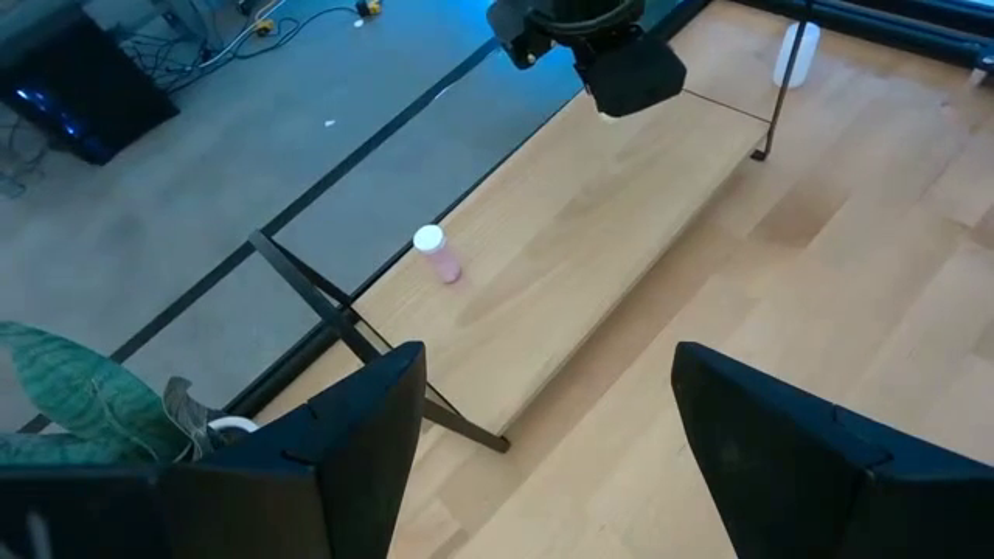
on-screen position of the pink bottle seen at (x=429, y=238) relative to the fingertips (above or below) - above
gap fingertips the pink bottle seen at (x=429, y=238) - 13 in
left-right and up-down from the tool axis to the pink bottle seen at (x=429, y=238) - left: 3 in, down: 2 in
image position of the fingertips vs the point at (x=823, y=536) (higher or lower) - higher
